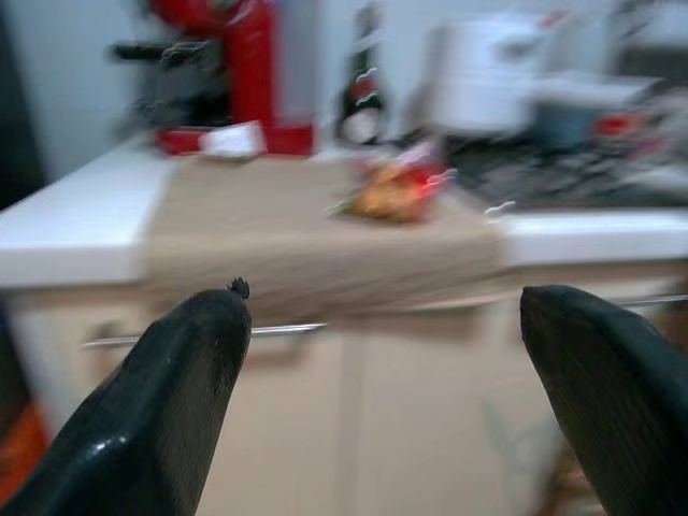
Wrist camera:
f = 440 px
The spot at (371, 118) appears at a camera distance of 30.6 inches.
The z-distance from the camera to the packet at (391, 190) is 15.7 inches.
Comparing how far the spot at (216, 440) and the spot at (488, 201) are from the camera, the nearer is the spot at (216, 440).
